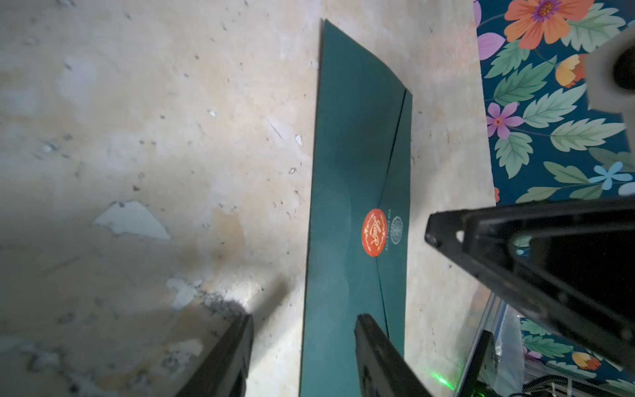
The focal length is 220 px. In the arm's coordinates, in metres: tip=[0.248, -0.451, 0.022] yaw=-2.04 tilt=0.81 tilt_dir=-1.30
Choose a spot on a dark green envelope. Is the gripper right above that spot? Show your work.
Dark green envelope: pixel (356, 283)
Going straight down, the gripper lands at: (293, 315)
Offset right in the image ≈ 0.046 m
Offset up in the image ≈ 0.005 m
Image right, in the arm's axes = (cos(yaw), sin(yaw)) = (cos(-2.04), sin(-2.04)) = (-0.452, -0.892)
Image up, in the arm's axes = (-sin(yaw), cos(yaw)) = (0.892, -0.452)
Move = offset right · image right + offset up · image up = 0.046 · (-0.452, -0.892) + 0.005 · (0.892, -0.452) = (-0.016, -0.043) m
Target = tip + move = (0.248, -0.451) + (-0.016, -0.043) = (0.232, -0.494) m
Distance to move = √((-0.016)² + (-0.043)²) = 0.046 m
Lined up (within 0.02 m)? 0.046 ≥ 0.02, so no
